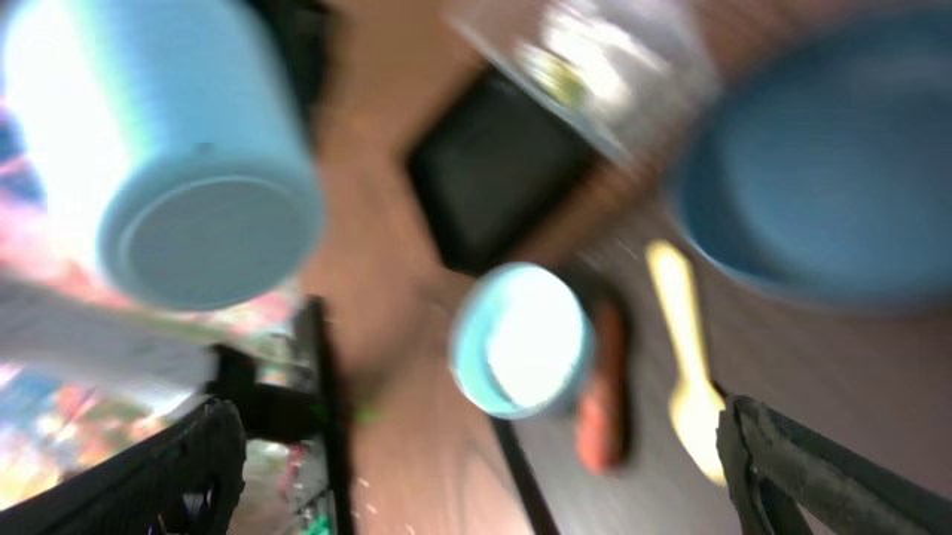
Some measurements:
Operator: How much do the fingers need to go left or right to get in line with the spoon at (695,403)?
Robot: Right by 0.145 meters.
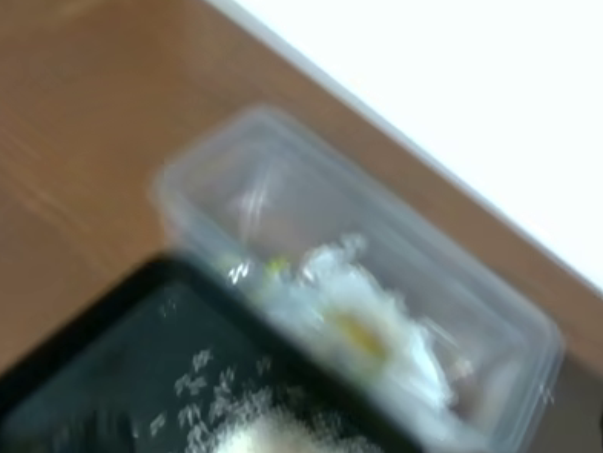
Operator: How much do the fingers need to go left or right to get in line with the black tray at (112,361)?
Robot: Left by 0.188 meters.
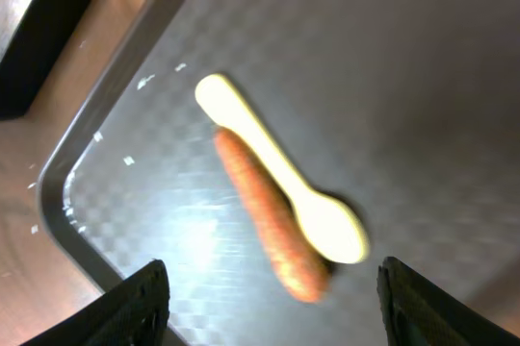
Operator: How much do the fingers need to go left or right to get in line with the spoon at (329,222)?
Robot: Right by 0.041 meters.
